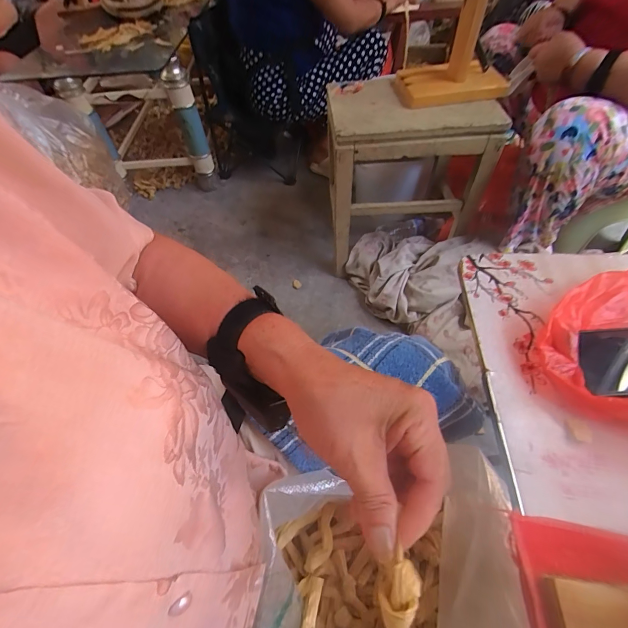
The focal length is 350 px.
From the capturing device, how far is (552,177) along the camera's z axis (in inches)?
29.76

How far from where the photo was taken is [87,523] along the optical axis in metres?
0.137

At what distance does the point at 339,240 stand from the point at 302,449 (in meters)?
0.732

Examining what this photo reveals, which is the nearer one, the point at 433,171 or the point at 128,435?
the point at 128,435

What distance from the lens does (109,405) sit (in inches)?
6.12

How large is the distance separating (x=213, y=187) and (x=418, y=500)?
1464 millimetres

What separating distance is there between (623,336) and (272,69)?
1233 mm

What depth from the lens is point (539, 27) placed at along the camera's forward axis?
0.911 m

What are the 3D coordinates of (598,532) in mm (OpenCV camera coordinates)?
(220, 169, 273)

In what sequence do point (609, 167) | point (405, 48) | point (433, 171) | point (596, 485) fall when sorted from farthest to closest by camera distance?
point (405, 48), point (433, 171), point (609, 167), point (596, 485)

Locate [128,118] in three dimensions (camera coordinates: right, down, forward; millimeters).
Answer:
(-1011, -1063, 1922)

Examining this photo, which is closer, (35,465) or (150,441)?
(35,465)

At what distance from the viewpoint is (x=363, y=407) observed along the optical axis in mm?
196

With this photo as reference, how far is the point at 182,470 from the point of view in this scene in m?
0.182

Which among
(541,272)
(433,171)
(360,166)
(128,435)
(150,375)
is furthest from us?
(360,166)

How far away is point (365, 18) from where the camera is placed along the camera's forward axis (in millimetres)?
1209

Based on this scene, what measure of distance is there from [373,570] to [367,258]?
0.752 meters

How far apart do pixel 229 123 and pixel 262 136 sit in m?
0.171

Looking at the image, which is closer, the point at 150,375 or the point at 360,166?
the point at 150,375

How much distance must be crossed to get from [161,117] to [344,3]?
1.181 m

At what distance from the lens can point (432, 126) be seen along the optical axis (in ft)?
2.541

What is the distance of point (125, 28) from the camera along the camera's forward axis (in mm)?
1258

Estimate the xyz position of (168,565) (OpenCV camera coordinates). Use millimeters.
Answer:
(-68, 119, 167)
